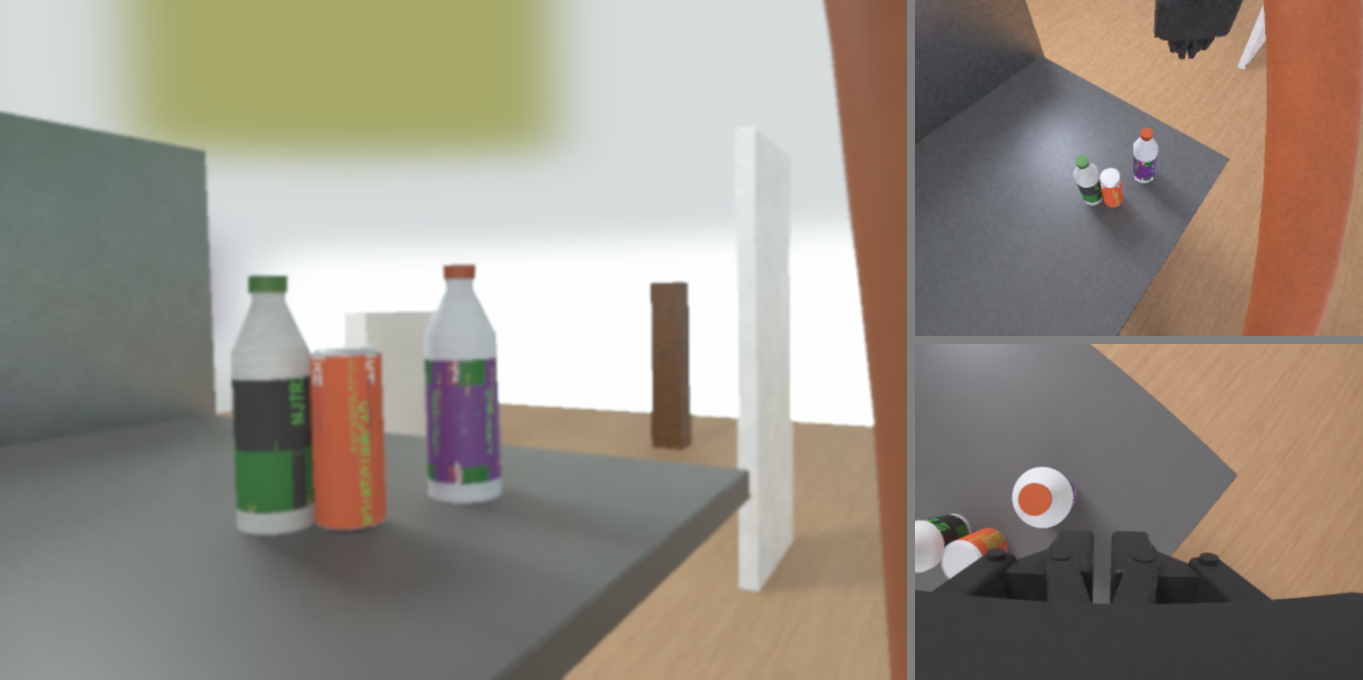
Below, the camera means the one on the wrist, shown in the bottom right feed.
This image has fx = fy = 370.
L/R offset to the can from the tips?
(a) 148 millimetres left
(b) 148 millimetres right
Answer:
(a) 148 millimetres left
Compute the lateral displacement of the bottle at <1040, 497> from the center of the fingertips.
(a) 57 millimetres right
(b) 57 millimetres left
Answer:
(b) 57 millimetres left
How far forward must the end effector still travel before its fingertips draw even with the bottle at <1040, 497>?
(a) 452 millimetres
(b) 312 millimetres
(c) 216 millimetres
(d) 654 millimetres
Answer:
(c) 216 millimetres
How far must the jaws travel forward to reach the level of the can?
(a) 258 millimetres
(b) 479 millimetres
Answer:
(a) 258 millimetres
